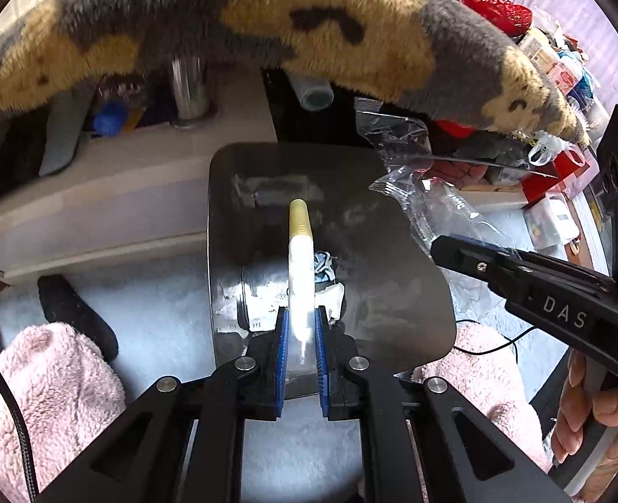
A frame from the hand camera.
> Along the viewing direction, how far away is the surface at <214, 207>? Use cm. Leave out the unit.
17.1
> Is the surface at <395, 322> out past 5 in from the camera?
Yes
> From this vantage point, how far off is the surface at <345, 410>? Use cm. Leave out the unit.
6.4
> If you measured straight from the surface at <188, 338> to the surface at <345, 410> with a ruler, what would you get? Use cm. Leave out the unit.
35.2
